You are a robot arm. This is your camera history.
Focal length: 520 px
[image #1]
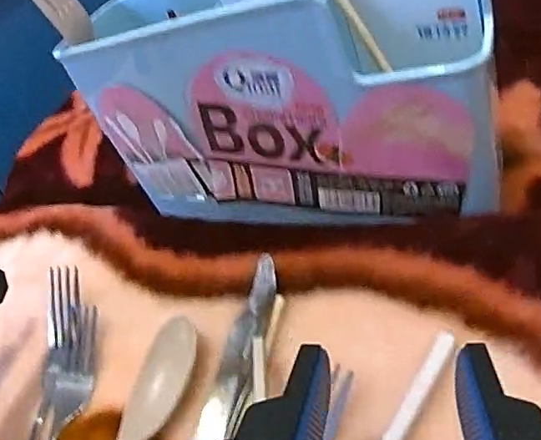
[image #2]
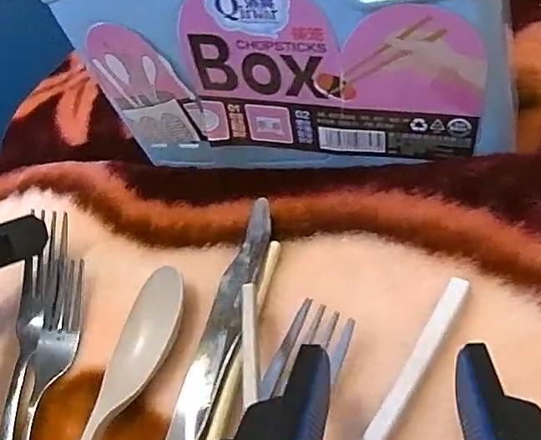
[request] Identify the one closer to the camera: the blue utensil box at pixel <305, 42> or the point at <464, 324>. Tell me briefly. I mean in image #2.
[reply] The point at <464, 324> is closer to the camera.
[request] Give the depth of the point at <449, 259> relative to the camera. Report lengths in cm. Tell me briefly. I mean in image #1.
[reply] 18.9 cm or so.
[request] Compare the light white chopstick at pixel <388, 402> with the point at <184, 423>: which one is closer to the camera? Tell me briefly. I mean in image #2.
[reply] I'd say the light white chopstick at pixel <388, 402>.
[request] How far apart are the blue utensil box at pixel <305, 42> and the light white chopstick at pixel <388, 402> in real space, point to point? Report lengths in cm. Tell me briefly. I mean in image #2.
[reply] Roughly 11.8 cm in a straight line.
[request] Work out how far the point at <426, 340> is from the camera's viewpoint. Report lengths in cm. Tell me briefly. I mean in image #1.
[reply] Around 17.0 cm.
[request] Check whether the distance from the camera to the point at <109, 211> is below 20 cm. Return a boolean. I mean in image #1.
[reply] False
